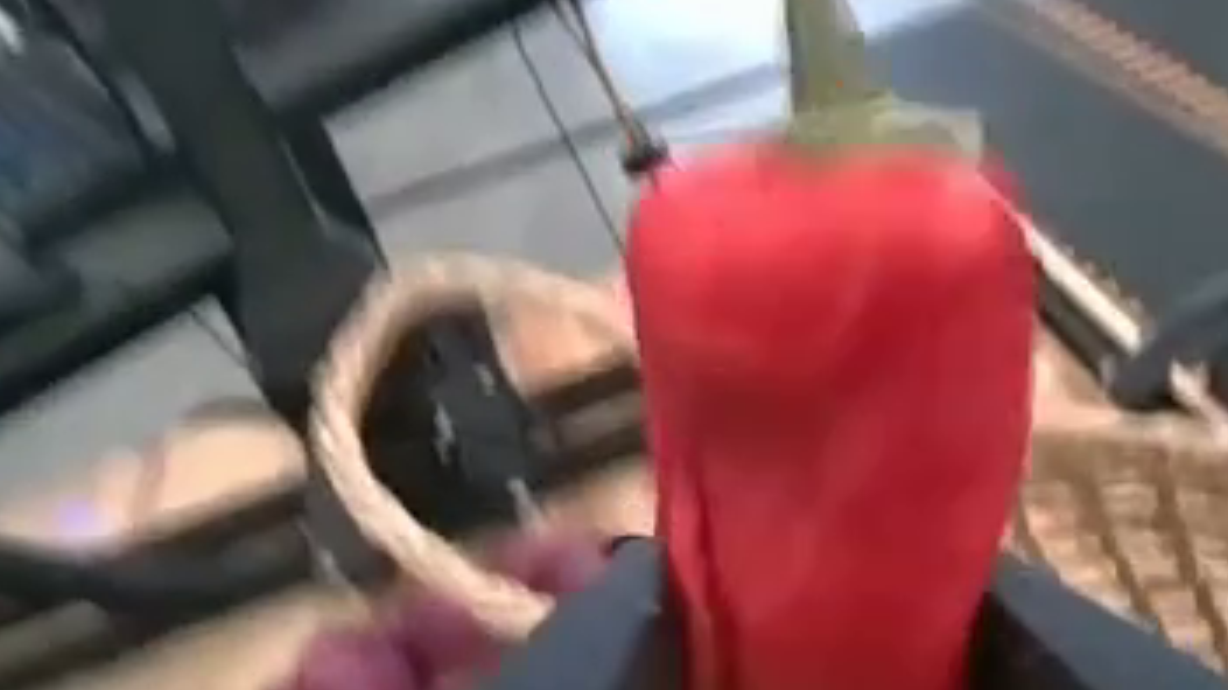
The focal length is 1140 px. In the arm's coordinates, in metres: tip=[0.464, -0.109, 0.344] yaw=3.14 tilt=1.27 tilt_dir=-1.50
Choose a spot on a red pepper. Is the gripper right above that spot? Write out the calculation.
Red pepper: at (823, 418)
Going straight down, the gripper lands at: (818, 580)
Gap right in the image: about 0.004 m
Gap up in the image: about -0.015 m (as if seen from straight overhead; perspective puts the point's pixel above the landing spot)
Image right, in the arm's axes = (cos(yaw), sin(yaw)) = (cos(3.14), sin(3.14)) = (-1.000, 0.002)
Image up, in the arm's axes = (-sin(yaw), cos(yaw)) = (-0.002, -1.000)
Move = gap right * image right + gap up * image up = 0.004 * (-1.000, 0.002) + (-0.015) * (-0.002, -1.000) = (-0.004, 0.015) m
Target = tip + move = (0.464, -0.109) + (-0.004, 0.015) = (0.460, -0.094) m
Length of the move = sqrt((-0.004)^2 + 0.015^2) = 0.016 m
Lined up (within 0.02 m)? 0.016 < 0.02, so yes
